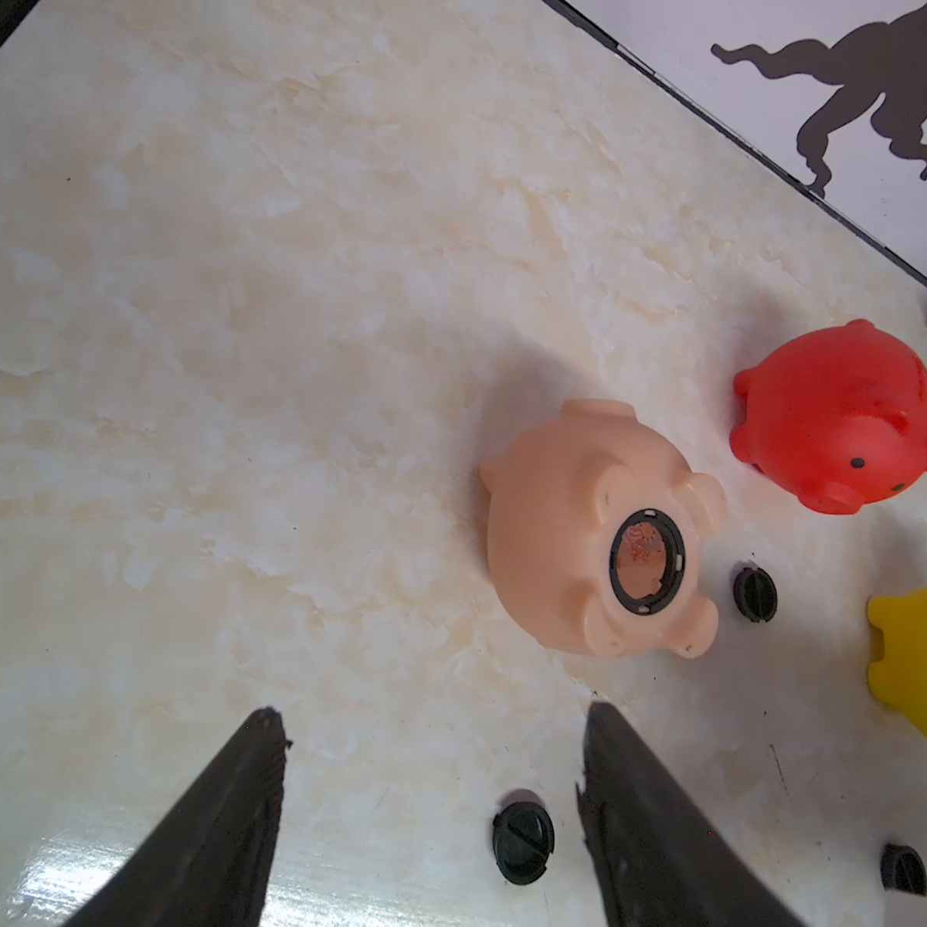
[request] Is the red piggy bank located at (842, 436) positioned less than 440 millimetres from the arm's fingertips?
a: Yes
b: No
[reply] a
